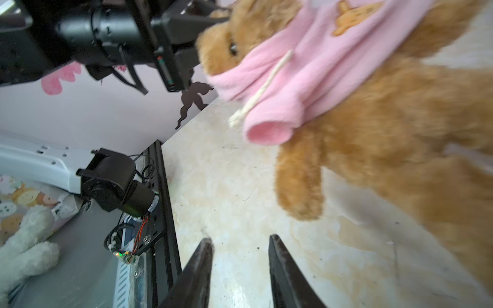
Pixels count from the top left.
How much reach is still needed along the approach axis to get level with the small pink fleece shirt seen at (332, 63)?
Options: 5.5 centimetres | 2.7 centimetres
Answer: 5.5 centimetres
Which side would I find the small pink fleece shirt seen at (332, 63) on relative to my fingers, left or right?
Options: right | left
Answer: right
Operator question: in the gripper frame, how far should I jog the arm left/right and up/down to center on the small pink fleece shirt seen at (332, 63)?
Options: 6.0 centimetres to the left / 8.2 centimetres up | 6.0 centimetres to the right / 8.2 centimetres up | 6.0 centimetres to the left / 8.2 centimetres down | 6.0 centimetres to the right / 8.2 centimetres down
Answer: 6.0 centimetres to the right / 8.2 centimetres up
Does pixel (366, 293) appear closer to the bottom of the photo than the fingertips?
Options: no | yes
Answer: yes
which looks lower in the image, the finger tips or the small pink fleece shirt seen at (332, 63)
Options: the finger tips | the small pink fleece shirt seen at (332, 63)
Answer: the finger tips
